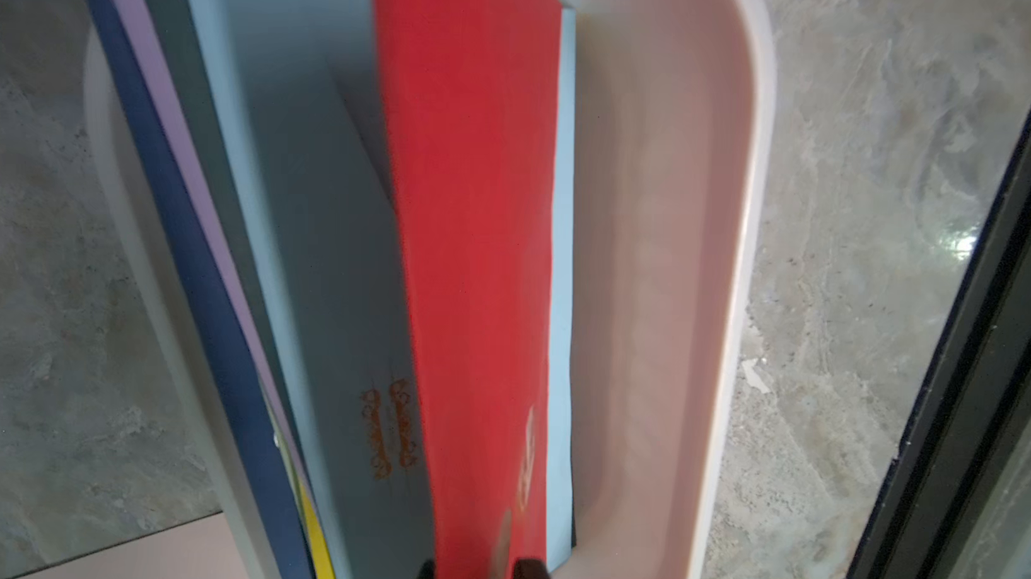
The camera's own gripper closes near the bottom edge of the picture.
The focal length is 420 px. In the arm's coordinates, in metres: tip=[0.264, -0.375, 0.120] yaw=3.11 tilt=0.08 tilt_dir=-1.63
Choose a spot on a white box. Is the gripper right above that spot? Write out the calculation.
White box: pixel (702, 281)
Where the gripper would land: (481, 358)
Gap right in the picture ≈ 0.066 m
Gap up in the picture ≈ 0.049 m
Picture right, in the arm's axes = (cos(yaw), sin(yaw)) = (cos(3.11), sin(3.11)) = (-1.000, 0.032)
Picture up, in the arm's axes = (-sin(yaw), cos(yaw)) = (-0.032, -1.000)
Move = gap right × picture right + gap up × picture up = 0.066 × (-1.000, 0.032) + 0.049 × (-0.032, -1.000) = (-0.068, -0.047) m
Target = tip + move = (0.264, -0.375) + (-0.068, -0.047) = (0.196, -0.422) m
Distance to move = √((-0.068)² + (-0.047)²) = 0.083 m
Lined up (within 0.02 m)? 0.083 ≥ 0.02, so no
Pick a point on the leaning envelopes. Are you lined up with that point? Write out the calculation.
Leaning envelopes: pixel (289, 180)
Where the gripper would land: (481, 358)
Gap right in the picture ≈ -0.043 m
Gap up in the picture ≈ 0.078 m
Picture right, in the arm's axes = (cos(yaw), sin(yaw)) = (cos(3.11), sin(3.11)) = (-1.000, 0.032)
Picture up, in the arm's axes = (-sin(yaw), cos(yaw)) = (-0.032, -1.000)
Move = gap right × picture right + gap up × picture up = -0.043 × (-1.000, 0.032) + 0.078 × (-0.032, -1.000) = (0.041, -0.079) m
Target = tip + move = (0.264, -0.375) + (0.041, -0.079) = (0.305, -0.454) m
Distance to move = √(0.041² + (-0.079)²) = 0.089 m
Lined up (within 0.02 m)? 0.089 ≥ 0.02, so no
